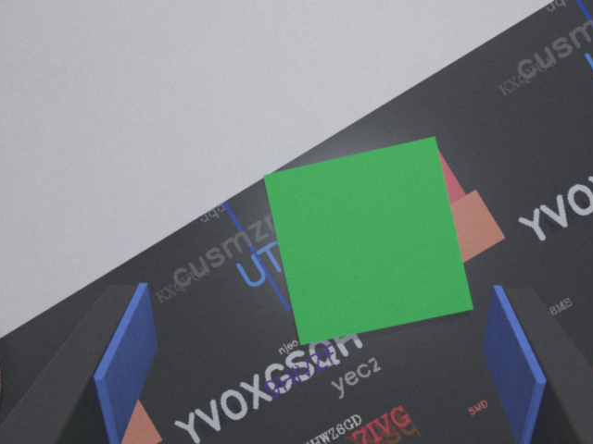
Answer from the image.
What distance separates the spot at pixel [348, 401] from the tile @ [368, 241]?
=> The distance is about 0.062 metres.
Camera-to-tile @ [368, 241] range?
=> Around 0.215 metres.
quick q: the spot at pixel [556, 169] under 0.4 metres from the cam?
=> Yes
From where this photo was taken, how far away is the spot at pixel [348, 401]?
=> Roughly 0.220 metres.
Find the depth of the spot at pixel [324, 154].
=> It's about 0.220 metres away.
